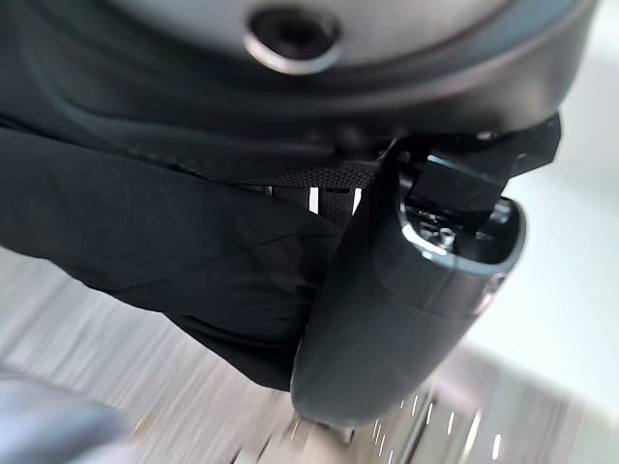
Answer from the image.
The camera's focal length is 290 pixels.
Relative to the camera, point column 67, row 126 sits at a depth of 83 mm.
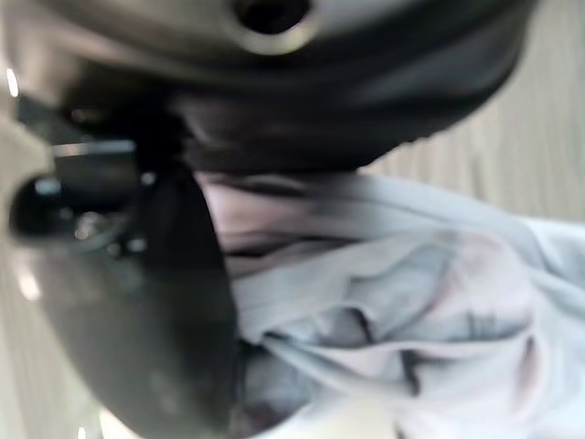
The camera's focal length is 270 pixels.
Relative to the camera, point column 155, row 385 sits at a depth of 73 mm.
